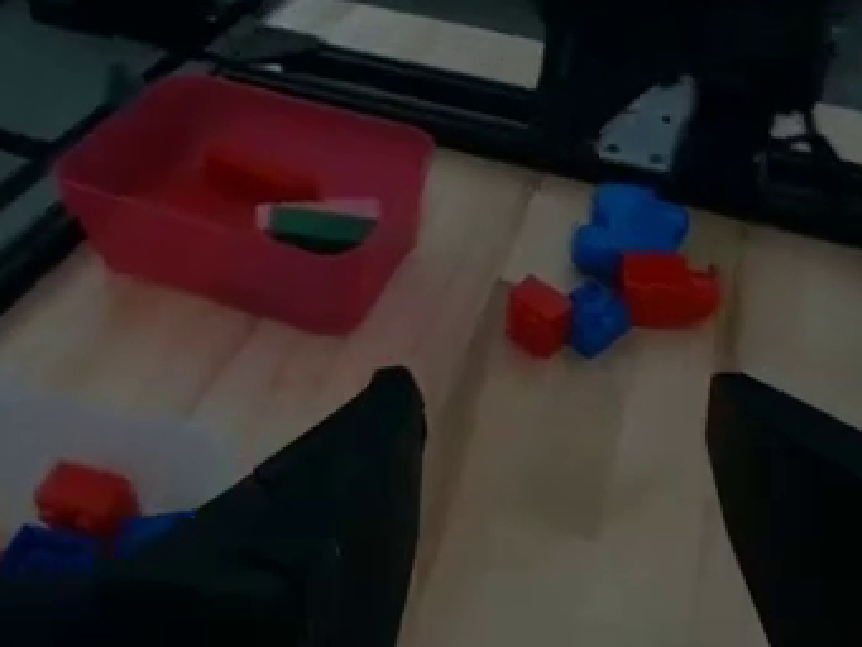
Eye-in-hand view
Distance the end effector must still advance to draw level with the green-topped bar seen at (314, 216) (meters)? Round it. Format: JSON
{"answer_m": 0.37}
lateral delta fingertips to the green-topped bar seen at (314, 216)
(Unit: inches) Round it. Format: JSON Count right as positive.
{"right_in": -5}
